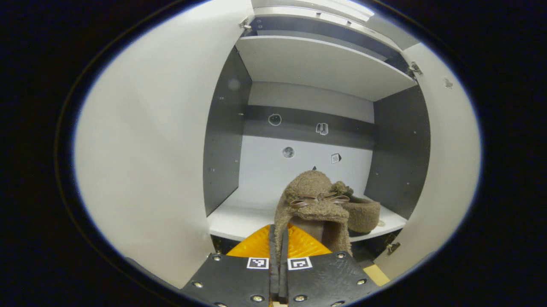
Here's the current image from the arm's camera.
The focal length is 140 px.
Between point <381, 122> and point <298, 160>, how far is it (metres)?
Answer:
0.377m
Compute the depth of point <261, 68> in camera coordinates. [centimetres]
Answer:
34.7cm
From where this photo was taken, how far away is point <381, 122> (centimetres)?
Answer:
39.5cm
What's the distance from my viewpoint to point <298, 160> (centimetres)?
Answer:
46.7cm
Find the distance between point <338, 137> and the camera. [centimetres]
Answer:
45.4cm
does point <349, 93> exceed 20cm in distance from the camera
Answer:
Yes
